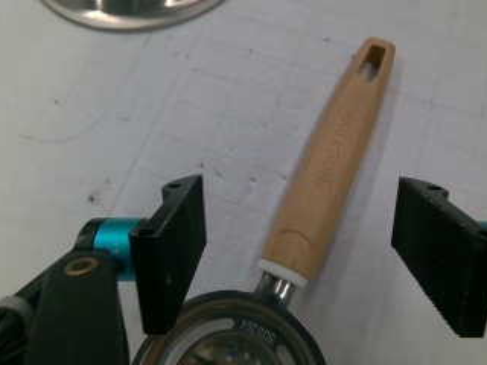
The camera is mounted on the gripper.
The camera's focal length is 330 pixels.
How wide is the wooden handle from the gripper's point of view?
1. 2.3 centimetres
2. 3.8 centimetres
Answer:
1
How far does the camera sit from the wooden handle?
1. 24.3 centimetres
2. 12.6 centimetres
Answer:
2
